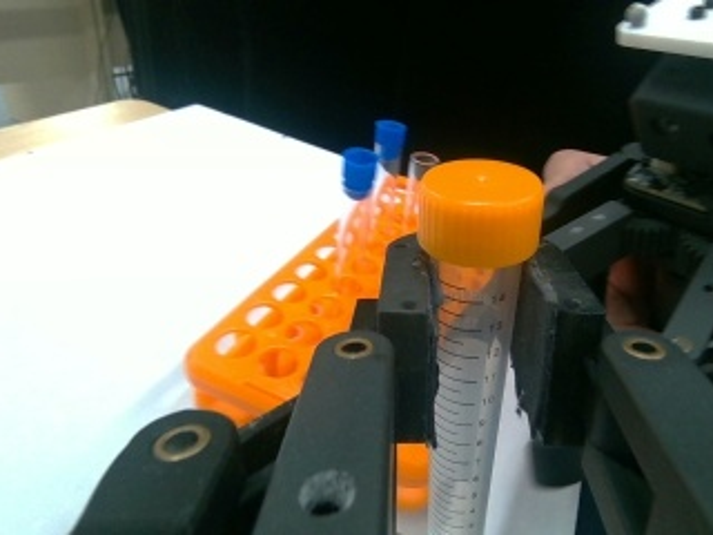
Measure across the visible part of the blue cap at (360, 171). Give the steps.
Real size ~ 2.2 cm
Edge pixels: (360, 148), (360, 197)
Size in pixels = 197 - 148 = 49 px
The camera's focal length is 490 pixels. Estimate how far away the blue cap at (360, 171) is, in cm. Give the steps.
Distance from the camera = focal length * real size / size in pixels = 490 * 2.2 / 49 = 22.0 cm
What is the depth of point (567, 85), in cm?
93.3
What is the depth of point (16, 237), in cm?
32.6
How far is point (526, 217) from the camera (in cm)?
8.2
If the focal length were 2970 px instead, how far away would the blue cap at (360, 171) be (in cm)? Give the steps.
Distance from the camera = focal length * real size / size in pixels = 2970 * 2.2 / 49 = 133.3 cm
